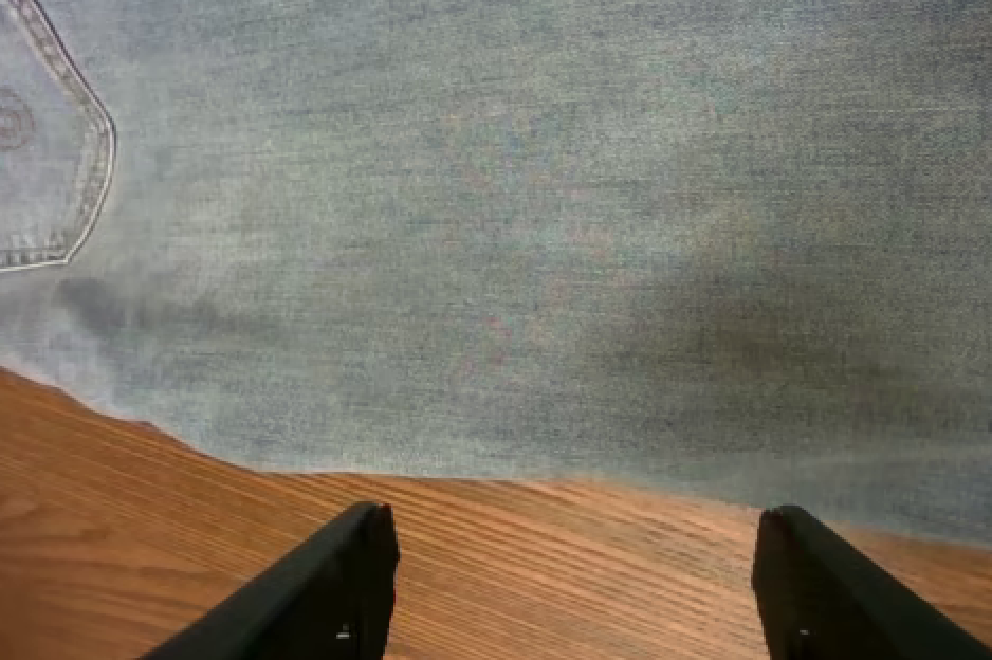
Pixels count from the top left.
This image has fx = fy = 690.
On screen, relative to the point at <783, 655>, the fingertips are higher.
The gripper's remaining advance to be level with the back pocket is 212 mm.
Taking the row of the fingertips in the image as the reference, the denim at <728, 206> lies above it.
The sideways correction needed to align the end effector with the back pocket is 238 mm left.
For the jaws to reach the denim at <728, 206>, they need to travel 42 mm right, 13 mm up and 111 mm forward.
